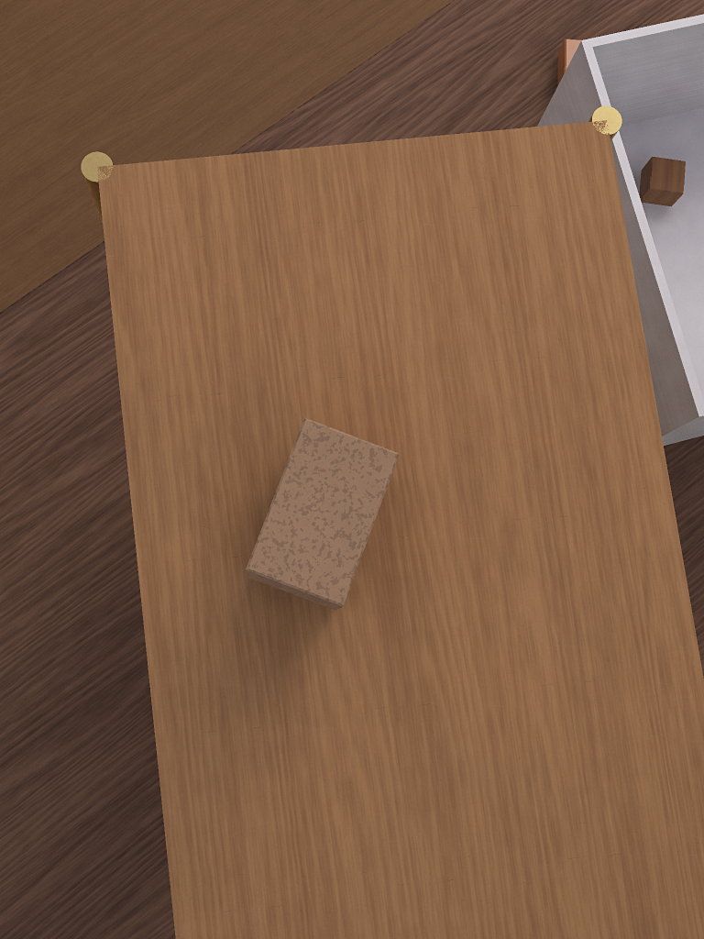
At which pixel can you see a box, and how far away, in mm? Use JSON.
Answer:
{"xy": [322, 514], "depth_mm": 414}

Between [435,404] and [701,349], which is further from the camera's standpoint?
[701,349]

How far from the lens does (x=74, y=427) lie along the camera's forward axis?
938mm

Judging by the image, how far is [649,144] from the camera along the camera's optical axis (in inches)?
39.87

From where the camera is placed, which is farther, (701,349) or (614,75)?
(701,349)

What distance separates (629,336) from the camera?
485mm

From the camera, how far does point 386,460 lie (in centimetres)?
41.9

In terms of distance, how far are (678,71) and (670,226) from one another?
5.38 inches

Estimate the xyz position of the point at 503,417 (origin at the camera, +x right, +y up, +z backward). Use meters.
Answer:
(0.065, 0.022, -0.476)

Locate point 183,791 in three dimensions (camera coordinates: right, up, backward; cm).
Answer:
(-6.7, -12.9, -44.3)

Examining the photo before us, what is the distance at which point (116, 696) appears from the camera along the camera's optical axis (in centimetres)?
90.7

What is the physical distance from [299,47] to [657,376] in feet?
4.142

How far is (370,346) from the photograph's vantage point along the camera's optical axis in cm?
47.6

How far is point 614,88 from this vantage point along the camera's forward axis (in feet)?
3.041

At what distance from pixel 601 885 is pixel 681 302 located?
2.159 feet

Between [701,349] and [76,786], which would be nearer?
[76,786]

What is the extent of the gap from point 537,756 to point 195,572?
15.9cm

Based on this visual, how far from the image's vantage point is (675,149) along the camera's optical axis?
101.4 cm
